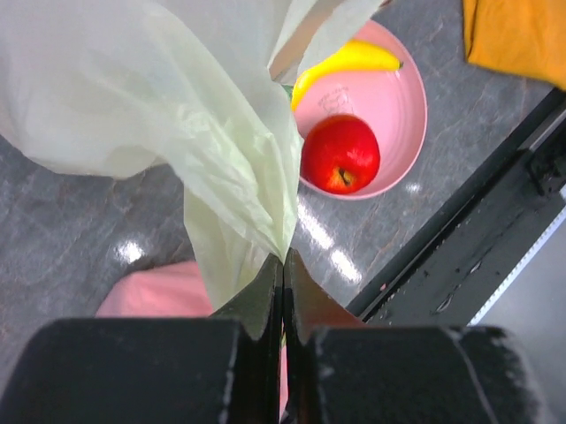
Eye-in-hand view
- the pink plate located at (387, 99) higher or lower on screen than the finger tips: Higher.
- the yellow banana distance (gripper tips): 11.7 inches.
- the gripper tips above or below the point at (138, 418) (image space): Above.
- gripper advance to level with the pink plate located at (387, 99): 11.2 inches.
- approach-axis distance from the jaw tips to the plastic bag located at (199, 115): 1.3 inches.
